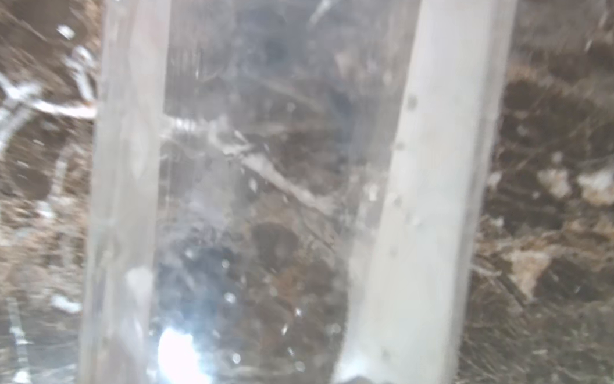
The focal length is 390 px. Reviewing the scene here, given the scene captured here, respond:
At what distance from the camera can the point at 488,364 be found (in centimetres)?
14.7

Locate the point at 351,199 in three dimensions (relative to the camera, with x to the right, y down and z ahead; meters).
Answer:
(0.014, 0.002, 0.145)

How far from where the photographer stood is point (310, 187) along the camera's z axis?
144 millimetres

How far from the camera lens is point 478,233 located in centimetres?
14.8

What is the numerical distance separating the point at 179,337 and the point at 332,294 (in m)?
0.057

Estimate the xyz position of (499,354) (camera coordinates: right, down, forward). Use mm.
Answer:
(62, 51, 147)

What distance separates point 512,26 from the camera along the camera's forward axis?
0.500 ft

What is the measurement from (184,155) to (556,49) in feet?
0.441

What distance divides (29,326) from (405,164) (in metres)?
0.151

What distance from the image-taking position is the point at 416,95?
0.148 meters

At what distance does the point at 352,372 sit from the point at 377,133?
7.9 cm

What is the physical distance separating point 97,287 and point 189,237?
0.040 meters

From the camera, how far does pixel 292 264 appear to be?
0.142m

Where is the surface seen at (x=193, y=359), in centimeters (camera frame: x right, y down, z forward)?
(-4.2, 5.7, 13.8)

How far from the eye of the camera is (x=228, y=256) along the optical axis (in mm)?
140

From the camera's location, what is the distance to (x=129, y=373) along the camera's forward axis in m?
0.136

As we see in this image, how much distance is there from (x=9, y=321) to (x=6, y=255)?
24 mm

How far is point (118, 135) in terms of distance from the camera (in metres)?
0.139
